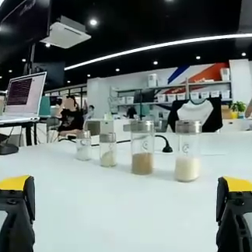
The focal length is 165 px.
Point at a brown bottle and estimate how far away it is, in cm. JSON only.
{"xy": [142, 149], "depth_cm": 34.8}
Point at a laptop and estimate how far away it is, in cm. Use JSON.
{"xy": [25, 94], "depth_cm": 77.6}
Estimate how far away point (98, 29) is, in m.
3.668
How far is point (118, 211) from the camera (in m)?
0.196
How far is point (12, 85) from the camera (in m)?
0.838
